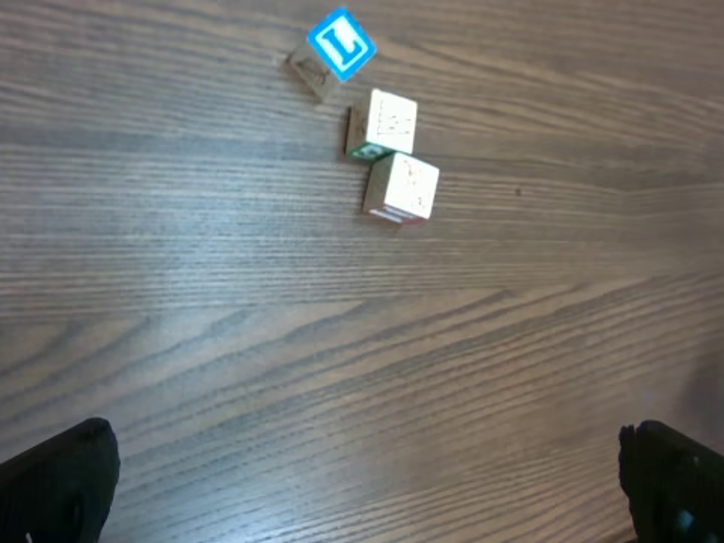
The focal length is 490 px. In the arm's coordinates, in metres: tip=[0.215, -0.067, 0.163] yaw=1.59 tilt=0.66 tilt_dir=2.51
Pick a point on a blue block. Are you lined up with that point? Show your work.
Blue block: pixel (340, 39)
Spot straight below the gripper: (215, 352)
Error right in the picture ~ 0.053 m
Error up in the picture ~ 0.165 m
Picture right, in the arm's axes = (cos(yaw), sin(yaw)) = (cos(1.59), sin(1.59)) = (-0.019, 1.000)
Picture up, in the arm's axes = (-sin(yaw), cos(yaw)) = (-1.000, -0.019)
Move = error right * picture right + error up * picture up = 0.053 * (-0.019, 1.000) + 0.165 * (-1.000, -0.019) = (-0.166, 0.050) m
Target = tip + move = (0.215, -0.067) + (-0.166, 0.050) = (0.049, -0.017) m
Length of the move = sqrt((-0.166)**2 + 0.050**2) = 0.173 m
Lined up (within 0.02 m)? 0.173 >= 0.02, so no
